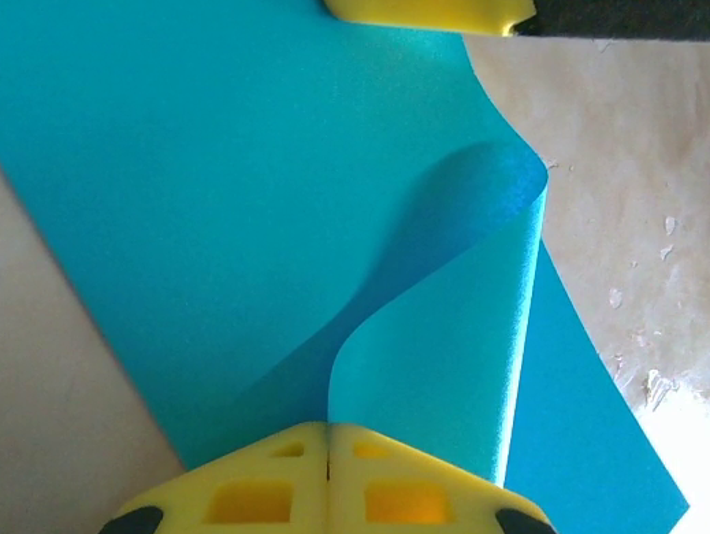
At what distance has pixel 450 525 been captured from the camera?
6.3 centimetres

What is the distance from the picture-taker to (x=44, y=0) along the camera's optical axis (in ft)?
0.224

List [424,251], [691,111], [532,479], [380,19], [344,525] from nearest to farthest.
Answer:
[344,525], [380,19], [424,251], [532,479], [691,111]

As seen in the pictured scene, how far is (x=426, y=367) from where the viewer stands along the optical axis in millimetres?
109

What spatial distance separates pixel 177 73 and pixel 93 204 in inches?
0.95

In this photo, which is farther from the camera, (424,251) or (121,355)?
(424,251)

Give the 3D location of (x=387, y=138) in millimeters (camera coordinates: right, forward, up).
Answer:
(6, 107, 25)

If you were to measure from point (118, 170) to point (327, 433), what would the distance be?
51mm

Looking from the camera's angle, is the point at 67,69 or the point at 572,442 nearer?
the point at 67,69

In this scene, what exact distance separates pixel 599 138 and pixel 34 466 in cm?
16.3

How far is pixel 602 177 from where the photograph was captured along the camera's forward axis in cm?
16.5

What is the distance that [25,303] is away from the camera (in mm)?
68

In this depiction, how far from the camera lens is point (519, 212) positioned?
0.123 meters

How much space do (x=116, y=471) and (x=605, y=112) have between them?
0.531ft

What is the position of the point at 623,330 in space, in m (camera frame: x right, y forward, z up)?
(0.084, 0.174, -0.020)

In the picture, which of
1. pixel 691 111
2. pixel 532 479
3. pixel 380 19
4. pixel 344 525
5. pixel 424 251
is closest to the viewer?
pixel 344 525

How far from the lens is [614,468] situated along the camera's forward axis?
0.168 m

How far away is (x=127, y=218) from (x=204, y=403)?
0.101 feet

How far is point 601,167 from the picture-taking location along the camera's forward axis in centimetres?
16.4

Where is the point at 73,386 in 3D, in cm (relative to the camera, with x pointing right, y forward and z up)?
(-3.9, 7.1, -1.6)

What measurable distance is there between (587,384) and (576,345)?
0.013 m

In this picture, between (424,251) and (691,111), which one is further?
(691,111)

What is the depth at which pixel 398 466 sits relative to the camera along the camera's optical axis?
76mm
